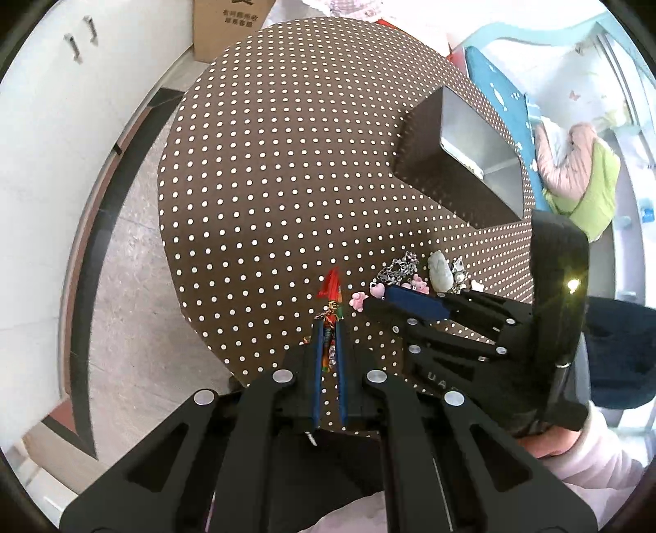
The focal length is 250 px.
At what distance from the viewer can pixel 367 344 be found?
0.202m

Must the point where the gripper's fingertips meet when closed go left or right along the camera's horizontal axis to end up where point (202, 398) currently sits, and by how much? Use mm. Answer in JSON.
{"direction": "left", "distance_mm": 38}

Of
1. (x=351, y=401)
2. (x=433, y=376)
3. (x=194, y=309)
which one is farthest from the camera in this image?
(x=194, y=309)

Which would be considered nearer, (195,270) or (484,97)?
(195,270)

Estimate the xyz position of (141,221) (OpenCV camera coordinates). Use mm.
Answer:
(-679, -161, 717)

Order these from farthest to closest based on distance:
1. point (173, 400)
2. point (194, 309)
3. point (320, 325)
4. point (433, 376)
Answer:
1. point (173, 400)
2. point (194, 309)
3. point (320, 325)
4. point (433, 376)

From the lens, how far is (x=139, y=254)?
715 millimetres

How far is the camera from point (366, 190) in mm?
209

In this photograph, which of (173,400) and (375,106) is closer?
(375,106)

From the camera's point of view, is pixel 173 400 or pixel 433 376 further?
pixel 173 400

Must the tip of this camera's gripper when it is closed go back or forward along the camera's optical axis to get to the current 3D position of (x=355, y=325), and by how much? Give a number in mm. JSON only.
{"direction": "forward", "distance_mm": 69}

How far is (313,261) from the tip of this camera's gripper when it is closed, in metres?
0.071

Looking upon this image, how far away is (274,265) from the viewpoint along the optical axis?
0.179 metres

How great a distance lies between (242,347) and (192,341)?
76.9 cm

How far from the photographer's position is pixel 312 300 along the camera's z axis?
0.187 m

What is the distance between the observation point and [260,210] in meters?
0.177

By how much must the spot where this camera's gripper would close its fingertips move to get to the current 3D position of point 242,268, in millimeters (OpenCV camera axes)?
(-61, -33, 40)

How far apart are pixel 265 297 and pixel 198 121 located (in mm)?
155

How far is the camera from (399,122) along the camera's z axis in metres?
0.229

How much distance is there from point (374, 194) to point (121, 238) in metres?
0.931

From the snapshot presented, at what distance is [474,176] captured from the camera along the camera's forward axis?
0.580 feet

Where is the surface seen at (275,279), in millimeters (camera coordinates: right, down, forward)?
(-39, 10, 178)

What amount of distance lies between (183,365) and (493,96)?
69.55 inches

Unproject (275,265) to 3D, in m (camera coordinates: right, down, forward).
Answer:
(-0.038, 0.000, 0.179)

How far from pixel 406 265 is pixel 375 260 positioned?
0.107 feet

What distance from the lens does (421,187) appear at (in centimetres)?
22.4

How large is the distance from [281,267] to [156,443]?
0.147 metres
